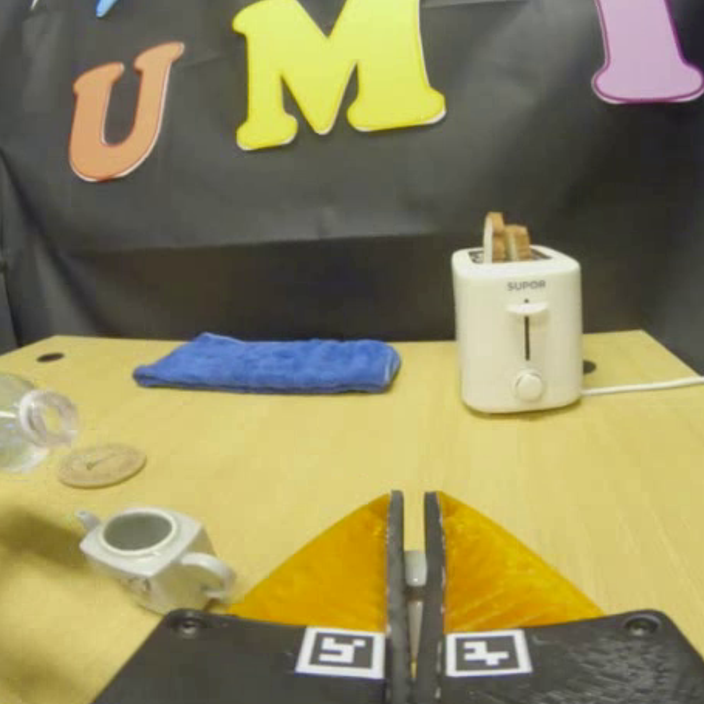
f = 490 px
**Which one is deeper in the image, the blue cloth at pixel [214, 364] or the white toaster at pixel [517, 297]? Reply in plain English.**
Of the white toaster at pixel [517, 297] and the blue cloth at pixel [214, 364], the camera is farther from the blue cloth.

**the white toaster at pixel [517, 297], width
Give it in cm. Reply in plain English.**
Edge to edge, the white toaster at pixel [517, 297] spans 12.5 centimeters.

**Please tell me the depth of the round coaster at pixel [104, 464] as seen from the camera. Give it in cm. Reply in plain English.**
Relative to the camera, the round coaster at pixel [104, 464] sits at a depth of 36.1 centimeters.

